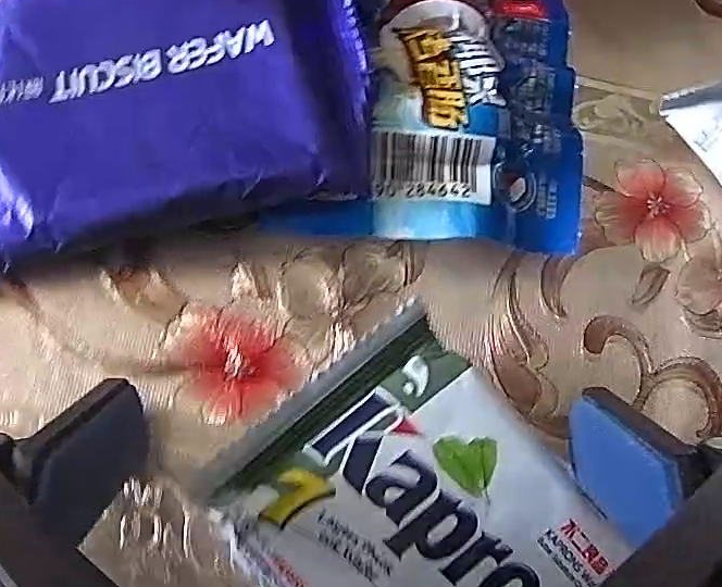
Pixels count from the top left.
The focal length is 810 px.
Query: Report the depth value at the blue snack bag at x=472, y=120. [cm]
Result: The blue snack bag at x=472, y=120 sits 17.1 centimetres from the camera.
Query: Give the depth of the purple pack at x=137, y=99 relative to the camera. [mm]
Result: The camera sees the purple pack at x=137, y=99 at a depth of 165 millimetres.
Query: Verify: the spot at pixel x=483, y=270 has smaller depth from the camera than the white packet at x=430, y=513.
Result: No.
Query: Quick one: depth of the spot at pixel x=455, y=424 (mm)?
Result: From the viewpoint of this photo, the spot at pixel x=455, y=424 is 148 millimetres away.
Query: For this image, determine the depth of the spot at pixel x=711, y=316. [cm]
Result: Relative to the camera, the spot at pixel x=711, y=316 sits at a depth of 18.0 centimetres.
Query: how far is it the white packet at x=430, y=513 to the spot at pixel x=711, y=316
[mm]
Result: The spot at pixel x=711, y=316 lies at a distance from the white packet at x=430, y=513 of about 87 millimetres.
